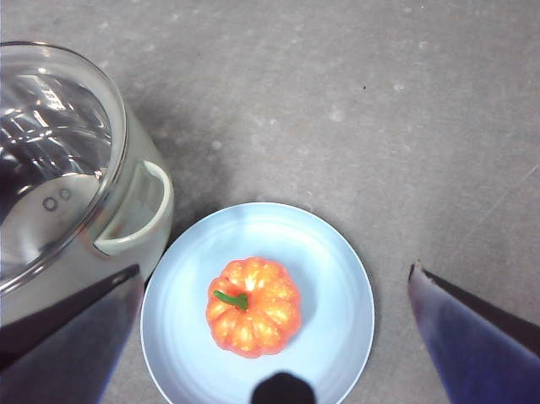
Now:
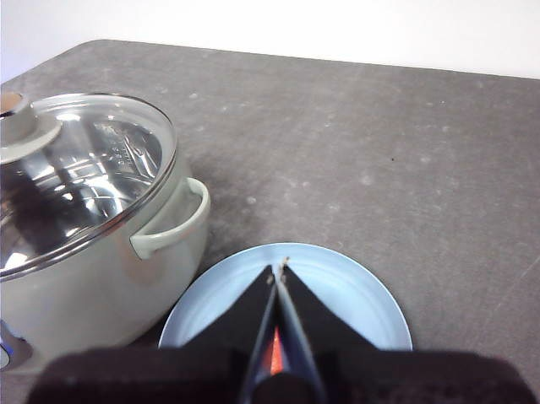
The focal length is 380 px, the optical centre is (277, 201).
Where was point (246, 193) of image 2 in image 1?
[210, 136]
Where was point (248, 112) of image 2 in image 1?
[204, 23]
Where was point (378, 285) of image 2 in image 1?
[345, 244]
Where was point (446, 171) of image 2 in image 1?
[419, 102]
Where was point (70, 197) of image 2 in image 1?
[13, 159]
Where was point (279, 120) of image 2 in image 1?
[240, 34]
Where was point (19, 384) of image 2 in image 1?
hidden
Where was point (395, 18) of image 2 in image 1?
out of view
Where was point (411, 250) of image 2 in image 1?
[378, 199]
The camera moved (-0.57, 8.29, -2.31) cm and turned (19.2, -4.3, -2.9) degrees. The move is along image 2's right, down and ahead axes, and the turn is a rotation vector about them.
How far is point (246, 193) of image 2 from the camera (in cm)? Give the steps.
In image 1: (210, 136)
Lens distortion: small
Corrected for the turn = (210, 136) rotated by (-19.2, 4.3, 2.9) degrees = (240, 262)
Disparity in y = 262 - 193 = 69 px
Pixels from centre = 262 - 201 = 61 px
Depth = (focal length · move down - pixels from centre · move ahead) / disparity = (380 · 8.29 - 61 · (-2.31)) / 69 = (3150.2 - (-140.91)) / 69 = 3291.11 / 69 = 47.7 cm
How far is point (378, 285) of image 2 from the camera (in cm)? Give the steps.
In image 1: (345, 244)
Lens distortion: small
Corrected for the turn = (345, 244) rotated by (-19.2, 4.3, 2.9) degrees = (378, 390)
Disparity in y = 390 - 285 = 105 px
Pixels from centre = 390 - 201 = 189 px
Depth = (focal length · move down - pixels from centre · move ahead) / disparity = (380 · 8.29 - 189 · (-2.31)) / 105 = (3150.2 - (-436.59)) / 105 = 3586.79 / 105 = 34.2 cm
